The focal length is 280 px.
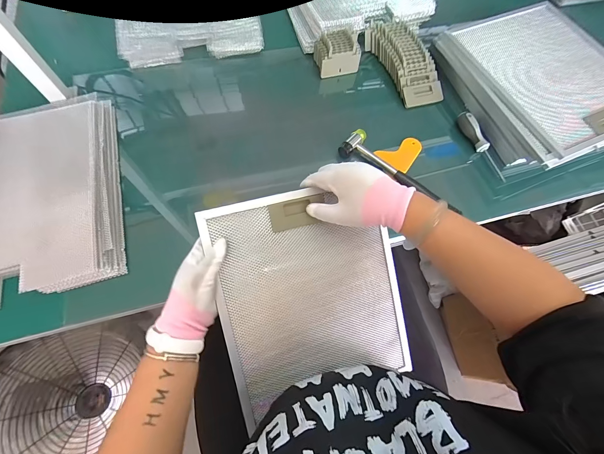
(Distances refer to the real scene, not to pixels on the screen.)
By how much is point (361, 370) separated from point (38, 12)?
1005mm

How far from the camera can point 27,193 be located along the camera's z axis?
1.464ft

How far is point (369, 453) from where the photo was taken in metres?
0.258

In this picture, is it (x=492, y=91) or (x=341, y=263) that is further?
(x=492, y=91)

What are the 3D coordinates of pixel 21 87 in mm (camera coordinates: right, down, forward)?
(-533, -265, 537)

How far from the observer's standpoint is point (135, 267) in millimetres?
958

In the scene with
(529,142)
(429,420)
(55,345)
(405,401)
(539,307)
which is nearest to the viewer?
(429,420)

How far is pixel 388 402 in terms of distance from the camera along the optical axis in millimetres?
284

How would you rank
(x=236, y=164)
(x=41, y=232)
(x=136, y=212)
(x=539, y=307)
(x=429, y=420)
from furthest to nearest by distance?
(x=236, y=164)
(x=136, y=212)
(x=41, y=232)
(x=539, y=307)
(x=429, y=420)

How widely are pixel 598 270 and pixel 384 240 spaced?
0.636 m

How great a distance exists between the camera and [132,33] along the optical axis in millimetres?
551

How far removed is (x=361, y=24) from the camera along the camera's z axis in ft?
1.999

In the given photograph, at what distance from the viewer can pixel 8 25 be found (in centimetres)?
41.8

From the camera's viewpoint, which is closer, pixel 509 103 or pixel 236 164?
pixel 509 103

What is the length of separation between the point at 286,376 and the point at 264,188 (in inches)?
30.50

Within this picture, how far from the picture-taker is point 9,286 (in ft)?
1.381

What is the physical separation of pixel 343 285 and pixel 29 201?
0.517 metres

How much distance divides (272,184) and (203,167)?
10.16 inches

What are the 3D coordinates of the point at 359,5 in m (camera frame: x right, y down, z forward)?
(0.127, -0.490, 0.625)

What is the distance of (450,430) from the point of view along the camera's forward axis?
0.757 ft

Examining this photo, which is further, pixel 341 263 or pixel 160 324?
pixel 341 263

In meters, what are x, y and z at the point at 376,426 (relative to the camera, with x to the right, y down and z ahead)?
(0.073, 0.193, 0.274)

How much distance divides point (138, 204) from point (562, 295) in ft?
3.191
